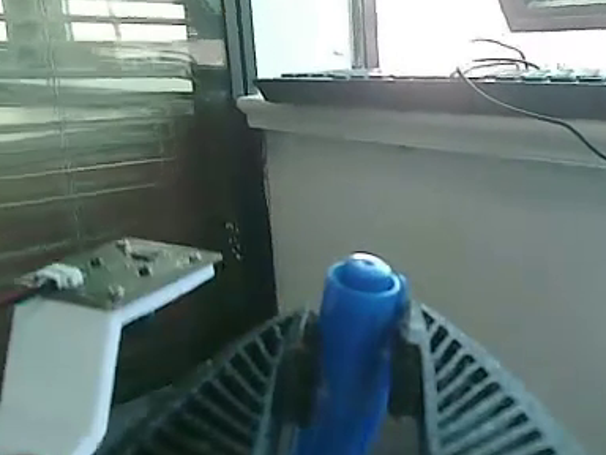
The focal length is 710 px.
At what distance from the camera does pixel <430, 11> appear? In millimeters, please.
870 millimetres
Let me know the depth of pixel <431, 280>. In millimeters, please.
588 millimetres
From the viewpoint of this shot, is pixel <578, 293> under 190 millimetres away? (Y/N)
N
Give the depth of pixel <155, 154> relative to the camera. In millimeters, please.
728 millimetres
How far off is pixel <594, 286> from whoever took this picture? In millimeters, please.
465 millimetres
